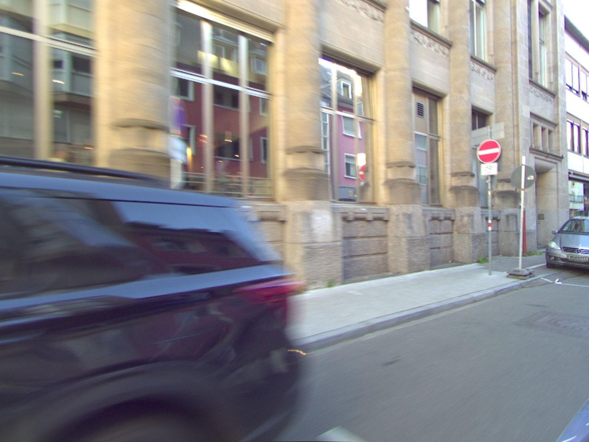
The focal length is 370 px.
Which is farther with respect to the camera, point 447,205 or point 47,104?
point 447,205

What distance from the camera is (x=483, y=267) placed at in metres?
10.3

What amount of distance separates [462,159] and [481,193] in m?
1.25

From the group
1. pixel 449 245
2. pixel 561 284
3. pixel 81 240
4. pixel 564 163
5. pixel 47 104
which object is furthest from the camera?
pixel 564 163

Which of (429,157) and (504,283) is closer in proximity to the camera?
(504,283)

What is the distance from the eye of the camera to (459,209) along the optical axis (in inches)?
458

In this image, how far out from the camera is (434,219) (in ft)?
36.3

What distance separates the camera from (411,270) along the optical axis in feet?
30.6

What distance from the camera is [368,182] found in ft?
33.9

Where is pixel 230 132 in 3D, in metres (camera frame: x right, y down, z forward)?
(-1.39, -1.88, 8.10)

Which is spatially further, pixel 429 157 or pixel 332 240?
pixel 429 157

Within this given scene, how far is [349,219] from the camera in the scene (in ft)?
29.1

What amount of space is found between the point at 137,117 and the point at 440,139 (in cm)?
979

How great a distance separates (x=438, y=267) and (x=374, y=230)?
2.36m

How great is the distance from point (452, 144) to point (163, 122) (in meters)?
9.58

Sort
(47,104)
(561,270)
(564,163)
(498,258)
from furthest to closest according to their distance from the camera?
(564,163) → (498,258) → (561,270) → (47,104)

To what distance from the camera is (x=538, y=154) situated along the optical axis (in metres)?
14.8

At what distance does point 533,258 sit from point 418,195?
20.1 feet

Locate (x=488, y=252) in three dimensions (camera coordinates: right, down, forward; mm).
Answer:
(6545, 1014, 12046)

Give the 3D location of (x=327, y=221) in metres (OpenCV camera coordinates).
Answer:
(0.71, 0.02, 7.68)

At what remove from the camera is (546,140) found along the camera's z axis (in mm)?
16253

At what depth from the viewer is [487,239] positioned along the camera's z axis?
12.0 m

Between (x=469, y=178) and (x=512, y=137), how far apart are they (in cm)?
376
